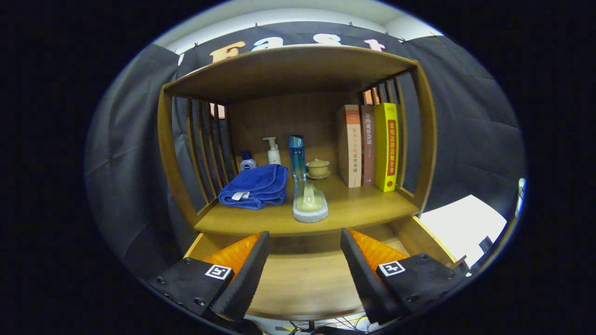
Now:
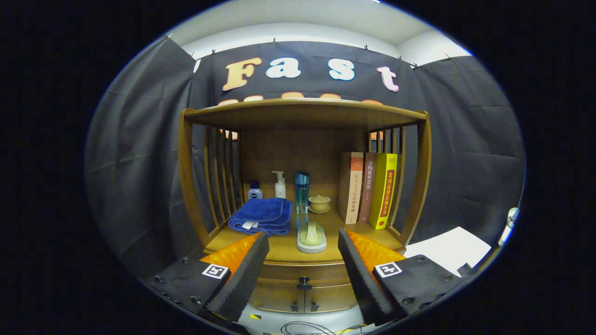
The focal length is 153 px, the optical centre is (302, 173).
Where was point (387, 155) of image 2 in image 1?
[385, 104]
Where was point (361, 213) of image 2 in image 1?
[365, 174]
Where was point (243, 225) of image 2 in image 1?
[233, 197]
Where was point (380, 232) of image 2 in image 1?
[389, 195]
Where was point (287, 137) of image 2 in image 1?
[275, 103]
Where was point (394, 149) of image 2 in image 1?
[391, 100]
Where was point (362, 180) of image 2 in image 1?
[361, 134]
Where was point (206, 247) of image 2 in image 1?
[195, 227]
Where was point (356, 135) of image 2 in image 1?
[350, 95]
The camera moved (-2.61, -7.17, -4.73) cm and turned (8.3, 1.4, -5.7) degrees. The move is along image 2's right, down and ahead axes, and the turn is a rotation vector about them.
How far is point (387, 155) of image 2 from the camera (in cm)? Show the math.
Match in image 1: (385, 104)
Lens distortion: too large to triangulate
Estimated depth ≈ 39.3 cm
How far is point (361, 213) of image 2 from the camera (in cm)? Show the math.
Match in image 1: (365, 174)
Lens distortion: too large to triangulate
Estimated depth ≈ 48.7 cm
